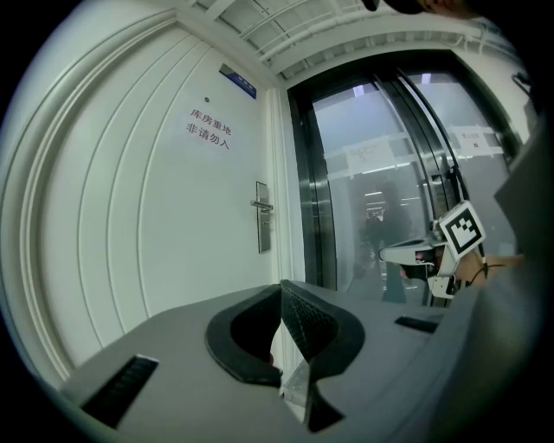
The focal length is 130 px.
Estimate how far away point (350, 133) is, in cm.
85.3
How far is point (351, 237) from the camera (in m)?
0.83
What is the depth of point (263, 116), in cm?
72.6
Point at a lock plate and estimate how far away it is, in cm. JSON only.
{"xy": [263, 228], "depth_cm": 60.7}
